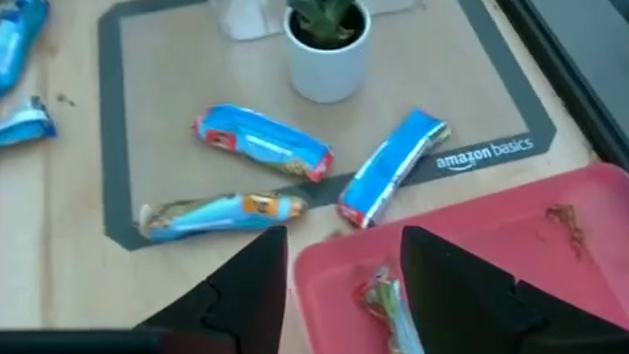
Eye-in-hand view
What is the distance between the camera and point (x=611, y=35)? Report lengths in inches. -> 60.6
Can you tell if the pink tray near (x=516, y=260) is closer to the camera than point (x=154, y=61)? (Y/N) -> Y.
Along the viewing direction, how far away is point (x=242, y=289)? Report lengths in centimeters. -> 7.0
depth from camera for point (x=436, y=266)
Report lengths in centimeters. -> 8.4
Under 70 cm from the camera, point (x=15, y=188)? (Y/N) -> Y.
